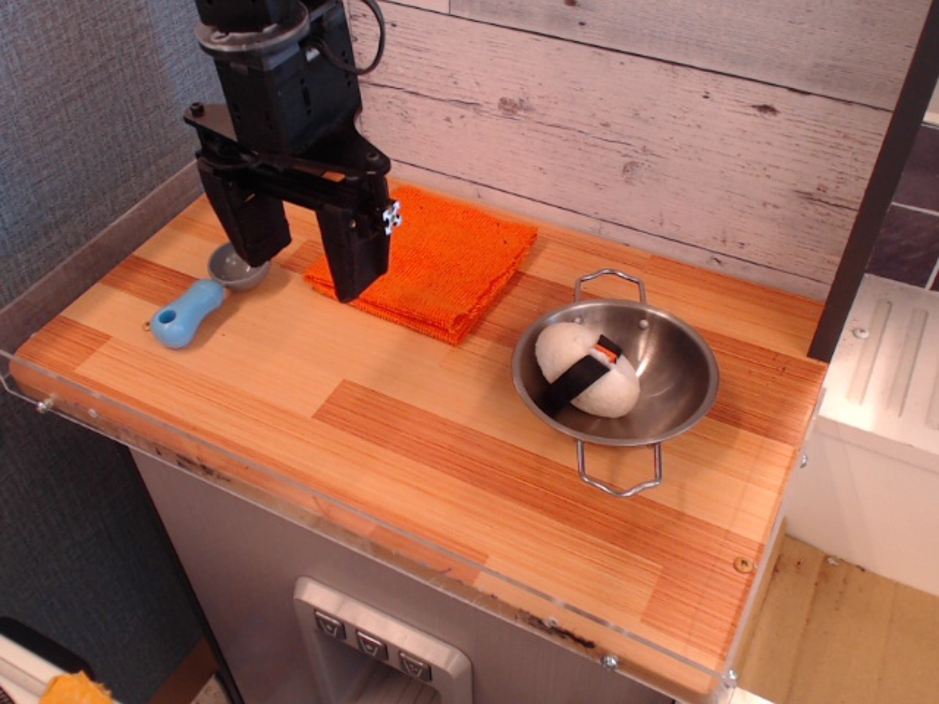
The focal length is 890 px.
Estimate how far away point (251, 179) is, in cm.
36.8
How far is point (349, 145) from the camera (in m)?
0.336
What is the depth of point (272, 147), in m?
0.337
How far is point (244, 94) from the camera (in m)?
0.327
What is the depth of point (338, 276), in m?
0.360
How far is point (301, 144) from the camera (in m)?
0.338
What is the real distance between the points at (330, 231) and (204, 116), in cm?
7.8
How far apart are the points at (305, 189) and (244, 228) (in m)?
0.047
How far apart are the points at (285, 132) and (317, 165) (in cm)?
1.6
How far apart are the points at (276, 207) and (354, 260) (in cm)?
7.0
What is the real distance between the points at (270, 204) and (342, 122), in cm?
6.2
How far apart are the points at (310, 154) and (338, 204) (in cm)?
2.1
